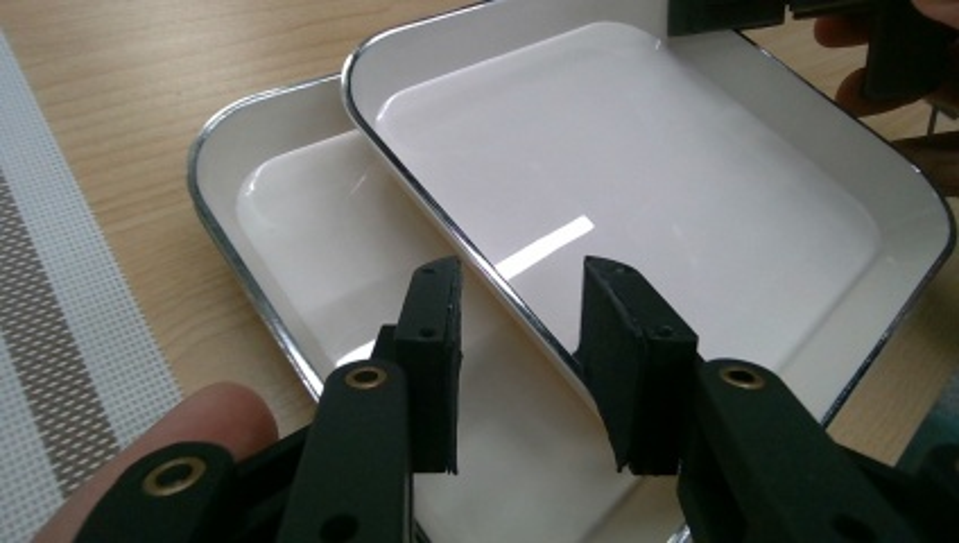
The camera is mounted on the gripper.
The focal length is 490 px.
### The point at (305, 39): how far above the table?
0 mm

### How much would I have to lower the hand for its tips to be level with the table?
31 mm

